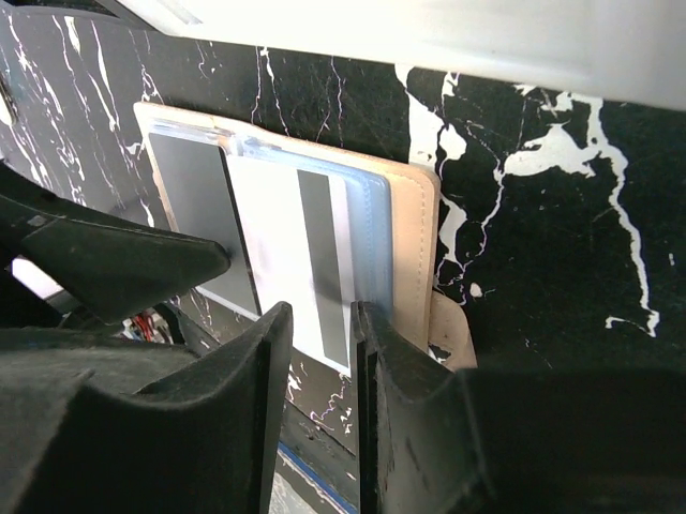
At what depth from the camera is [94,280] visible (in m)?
0.19

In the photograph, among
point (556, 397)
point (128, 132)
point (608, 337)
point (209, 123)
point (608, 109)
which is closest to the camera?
point (556, 397)

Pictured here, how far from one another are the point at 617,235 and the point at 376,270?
67 mm

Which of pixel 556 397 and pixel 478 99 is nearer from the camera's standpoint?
pixel 556 397

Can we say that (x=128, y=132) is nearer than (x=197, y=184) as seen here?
No

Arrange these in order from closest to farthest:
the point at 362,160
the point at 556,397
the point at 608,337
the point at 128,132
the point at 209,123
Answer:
1. the point at 556,397
2. the point at 608,337
3. the point at 362,160
4. the point at 209,123
5. the point at 128,132

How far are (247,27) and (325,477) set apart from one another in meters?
0.28

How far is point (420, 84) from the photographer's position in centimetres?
10.4

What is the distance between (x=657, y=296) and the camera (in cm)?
9.1

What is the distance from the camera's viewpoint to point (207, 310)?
0.918ft

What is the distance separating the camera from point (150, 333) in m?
0.39

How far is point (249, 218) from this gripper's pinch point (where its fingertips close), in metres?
0.05

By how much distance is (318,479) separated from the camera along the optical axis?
292 mm

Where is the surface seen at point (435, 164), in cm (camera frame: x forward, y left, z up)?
(11.2, -2.4, 2.6)

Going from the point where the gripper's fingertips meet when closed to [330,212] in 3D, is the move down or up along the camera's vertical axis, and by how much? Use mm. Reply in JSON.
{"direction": "up", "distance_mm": 32}

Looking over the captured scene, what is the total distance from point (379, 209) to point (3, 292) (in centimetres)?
17.2

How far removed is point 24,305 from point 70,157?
180 millimetres

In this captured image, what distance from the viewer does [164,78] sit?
0.18 metres

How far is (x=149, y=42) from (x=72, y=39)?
85mm

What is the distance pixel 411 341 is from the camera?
0.469ft

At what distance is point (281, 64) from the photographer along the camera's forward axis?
5.22 inches

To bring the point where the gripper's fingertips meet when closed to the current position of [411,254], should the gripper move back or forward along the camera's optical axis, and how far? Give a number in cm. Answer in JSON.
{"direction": "back", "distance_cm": 2.5}

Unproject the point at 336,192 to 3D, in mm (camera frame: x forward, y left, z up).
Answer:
(130, 2, 21)

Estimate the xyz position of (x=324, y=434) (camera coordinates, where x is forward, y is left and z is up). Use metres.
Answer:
(0.253, 0.012, -0.104)

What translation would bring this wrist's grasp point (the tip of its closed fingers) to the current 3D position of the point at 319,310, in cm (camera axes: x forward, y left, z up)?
(1.7, 0.1, -0.3)

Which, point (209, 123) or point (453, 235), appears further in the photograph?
point (209, 123)

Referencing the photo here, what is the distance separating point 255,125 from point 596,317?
12.5 cm
